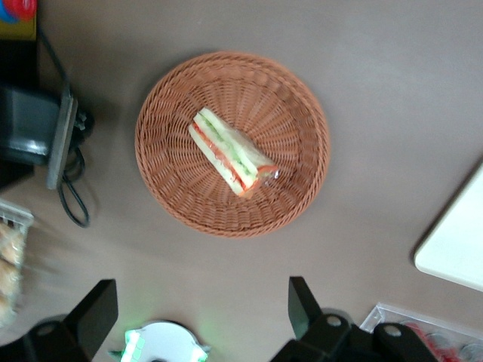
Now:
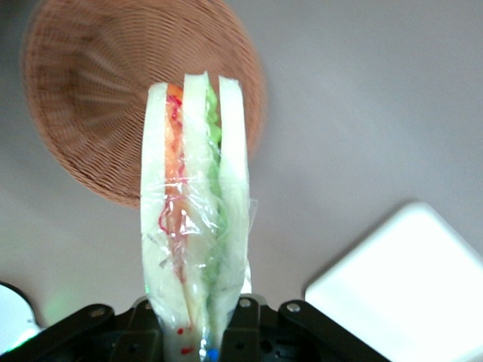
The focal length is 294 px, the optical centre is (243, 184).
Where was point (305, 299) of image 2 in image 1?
[417, 267]
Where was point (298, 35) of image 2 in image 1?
[339, 51]
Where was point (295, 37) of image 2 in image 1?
[337, 54]
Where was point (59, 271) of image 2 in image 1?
[202, 301]
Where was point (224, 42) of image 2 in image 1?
[280, 85]
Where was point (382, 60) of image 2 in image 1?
[425, 39]
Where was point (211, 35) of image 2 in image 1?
[267, 83]
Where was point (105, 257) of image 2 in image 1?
[234, 281]
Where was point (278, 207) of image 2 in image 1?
[367, 197]
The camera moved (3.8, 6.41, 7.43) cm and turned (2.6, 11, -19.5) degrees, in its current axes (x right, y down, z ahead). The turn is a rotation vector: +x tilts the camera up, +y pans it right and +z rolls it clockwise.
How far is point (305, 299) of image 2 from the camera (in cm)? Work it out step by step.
Same point in image 1: (417, 267)
Lens distortion: small
Without the rotation = (417, 267) rotated by (-2.6, -11, 19.5) degrees = (315, 316)
Disparity in y = 316 - 299 = 17 px
Pixels from centre = 316 - 184 = 132 px
Depth = (focal length * move down - pixels from centre * move ahead) / disparity = (294 * 6.41 - 132 * 7.43) / 17 = (1884.54 - 980.76) / 17 = 903.78 / 17 = 53.2 cm
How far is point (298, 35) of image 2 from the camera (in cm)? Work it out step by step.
Same point in image 1: (339, 51)
Lens distortion: small
Without the rotation = (339, 51) rotated by (-2.6, -11, 19.5) degrees = (313, 101)
Disparity in y = 101 - 35 = 66 px
Pixels from centre = 101 - 184 = -83 px
Depth = (focal length * move down - pixels from centre * move ahead) / disparity = (294 * 6.41 - (-83) * 7.43) / 66 = (1884.54 - (-616.69)) / 66 = 2501.23 / 66 = 37.9 cm
